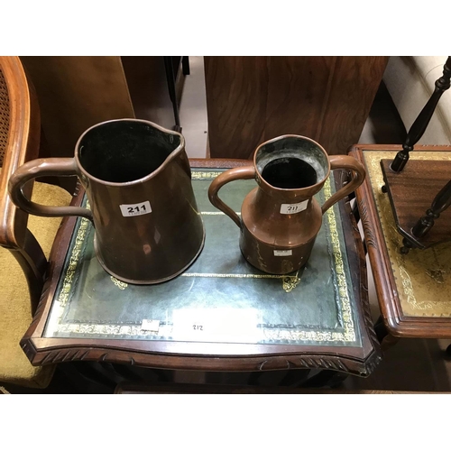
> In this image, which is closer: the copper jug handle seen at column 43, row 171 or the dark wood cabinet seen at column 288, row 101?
The copper jug handle.
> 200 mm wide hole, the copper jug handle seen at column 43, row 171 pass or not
Yes.
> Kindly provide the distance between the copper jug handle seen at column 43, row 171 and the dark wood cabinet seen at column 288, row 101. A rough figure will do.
68 cm.
